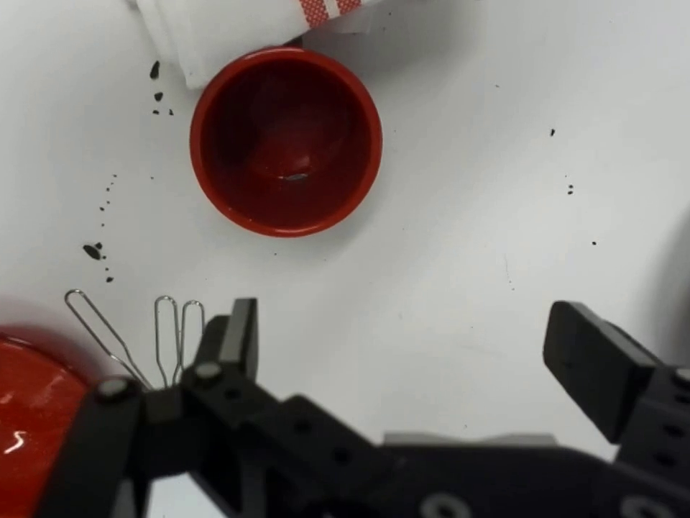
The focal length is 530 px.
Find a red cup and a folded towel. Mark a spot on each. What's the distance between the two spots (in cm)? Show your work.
Red cup: at (286, 142), depth ≈ 32.6 cm
Folded towel: at (228, 32), depth ≈ 24.7 cm
Difference in the image plane ≈ 4.2 cm
Depth difference = 32.6 − 24.7 = 7.9 cm
Distance = √(difference in the image plane² + depth difference²) = √(4.2² + 7.9²) = 8.9 cm
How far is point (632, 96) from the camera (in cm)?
31.7
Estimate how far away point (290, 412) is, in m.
0.095
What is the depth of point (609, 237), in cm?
35.4
